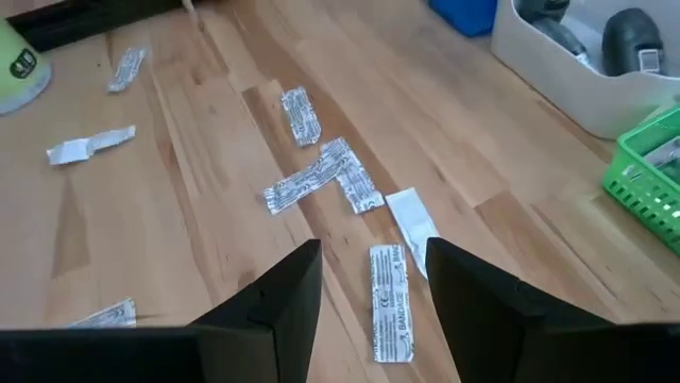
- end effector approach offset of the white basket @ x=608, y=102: 0.212 m
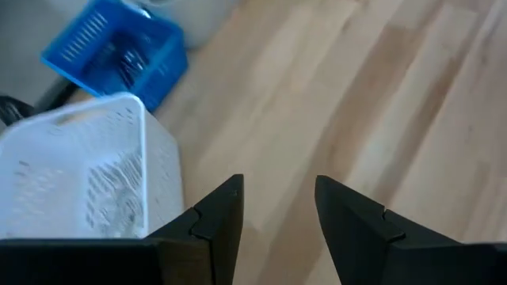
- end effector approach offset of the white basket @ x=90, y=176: 0.172 m
